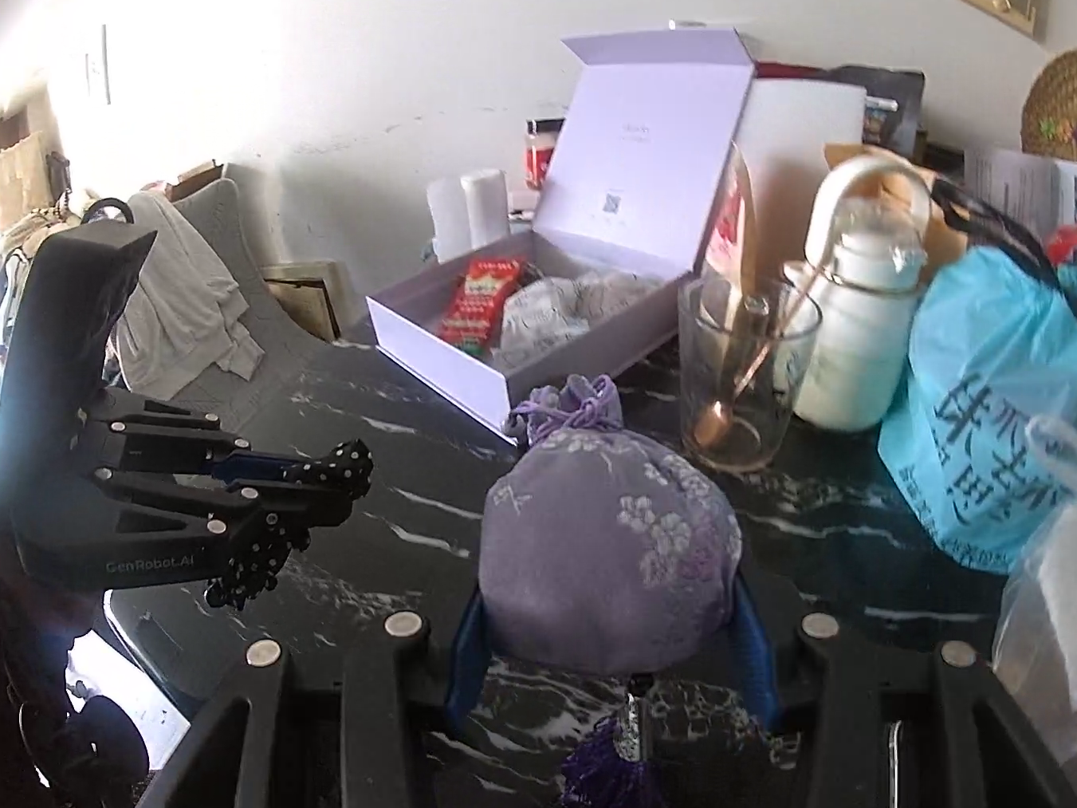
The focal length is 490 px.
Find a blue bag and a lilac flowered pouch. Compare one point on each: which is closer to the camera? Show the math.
Blue bag: pixel (999, 344), depth ≈ 19.2 cm
Lilac flowered pouch: pixel (609, 556), depth ≈ 8.7 cm
Depths: 8.7 < 19.2
Closer to the camera: lilac flowered pouch
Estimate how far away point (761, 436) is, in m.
0.30
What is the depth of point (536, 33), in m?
0.57
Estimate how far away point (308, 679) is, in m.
0.06
